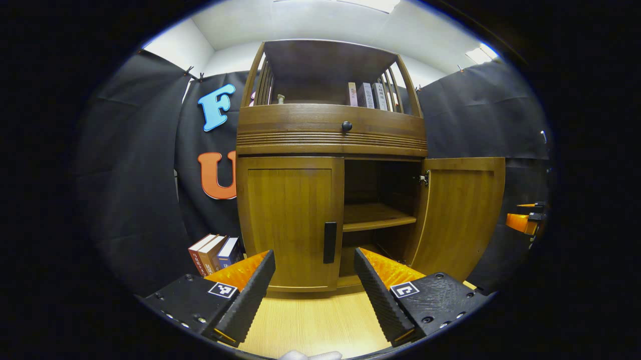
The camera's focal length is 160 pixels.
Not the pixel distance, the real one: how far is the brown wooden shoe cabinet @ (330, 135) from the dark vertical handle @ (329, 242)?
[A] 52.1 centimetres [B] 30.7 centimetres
[B] 30.7 centimetres
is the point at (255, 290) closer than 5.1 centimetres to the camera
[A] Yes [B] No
[B] No
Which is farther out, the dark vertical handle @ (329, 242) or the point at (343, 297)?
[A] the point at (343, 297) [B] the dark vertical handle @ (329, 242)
[A] the point at (343, 297)
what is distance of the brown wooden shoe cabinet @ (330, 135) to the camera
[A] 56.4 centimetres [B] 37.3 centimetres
[B] 37.3 centimetres
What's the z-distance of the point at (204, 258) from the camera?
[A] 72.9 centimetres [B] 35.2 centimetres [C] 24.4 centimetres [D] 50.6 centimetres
[B] 35.2 centimetres
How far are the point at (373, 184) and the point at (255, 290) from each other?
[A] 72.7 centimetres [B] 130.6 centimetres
[A] 72.7 centimetres
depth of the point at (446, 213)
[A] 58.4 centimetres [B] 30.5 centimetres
[B] 30.5 centimetres
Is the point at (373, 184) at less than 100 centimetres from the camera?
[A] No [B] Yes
[B] Yes
